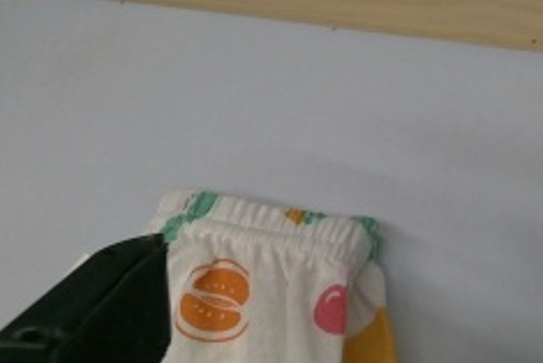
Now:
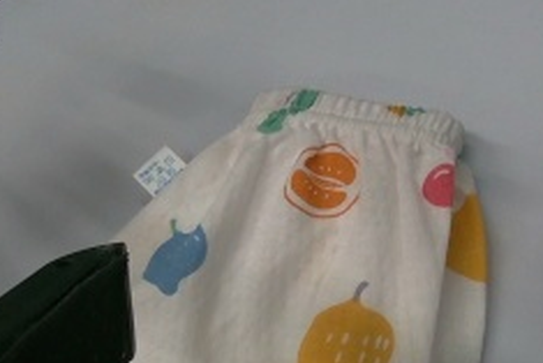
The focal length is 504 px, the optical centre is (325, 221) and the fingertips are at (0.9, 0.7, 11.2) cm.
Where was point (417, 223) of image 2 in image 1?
[305, 355]
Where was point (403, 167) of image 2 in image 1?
[294, 288]
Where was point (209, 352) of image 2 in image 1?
out of view
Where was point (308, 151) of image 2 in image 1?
[198, 270]
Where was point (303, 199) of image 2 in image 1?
[194, 325]
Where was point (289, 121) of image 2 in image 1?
[185, 230]
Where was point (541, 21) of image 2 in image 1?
[457, 90]
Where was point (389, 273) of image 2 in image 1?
out of view
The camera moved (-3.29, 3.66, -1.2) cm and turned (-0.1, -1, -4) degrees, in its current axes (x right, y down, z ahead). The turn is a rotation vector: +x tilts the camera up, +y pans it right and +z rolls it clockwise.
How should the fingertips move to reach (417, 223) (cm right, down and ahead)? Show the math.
In image 1: (305, 355)
Lens distortion: small
With the camera's turn undone = (305, 355) rotated by (0.1, 1, 4) degrees = (305, 353)
Disparity in y = 353 - 223 = 130 px
Pixels from centre = 353 - 221 = 132 px
Depth = (focal length * move down - pixels from centre * move ahead) / disparity = (504 * 3.66 - 132 * (-1.2)) / 130 = (1844.64 - (-158.4)) / 130 = 2003.04 / 130 = 15.4 cm
Right of the camera = (x - centre x) * depth / focal length = (417 - 325) * 15.4 / 504 = 2.8 cm
Down from the camera = (y - centre y) * depth / focal length = (223 - 221) * 15.4 / 504 = 0.1 cm
Offset = (right, down, depth) - fingertips = (2.8, 0.1, 15.4) - (0.9, 0.7, 11.2) = (1.9, -0.6, 4.2) cm
Is that point where the fingertips would close? no
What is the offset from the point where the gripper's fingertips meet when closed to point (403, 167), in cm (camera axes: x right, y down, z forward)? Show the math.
In image 1: (294, 288)
Lens distortion: small
With the camera's turn undone = (294, 288) rotated by (0.1, 1, 4) degrees = (298, 285)
Disparity in y = 285 - 167 = 118 px
Pixels from centre = 285 - 221 = 64 px
Depth = (focal length * move down - pixels from centre * move ahead) / disparity = (504 * 3.66 - 64 * (-1.2)) / 118 = (1844.64 - (-76.8)) / 118 = 1921.44 / 118 = 16.3 cm
Right of the camera = (x - centre x) * depth / focal length = (403 - 325) * 16.3 / 504 = 2.5 cm
Down from the camera = (y - centre y) * depth / focal length = (167 - 221) * 16.3 / 504 = -1.7 cm
Offset = (right, down, depth) - fingertips = (2.5, -1.7, 16.3) - (0.9, 0.7, 11.2) = (1.6, -2.4, 5.1) cm
Is that point where the fingertips would close? no
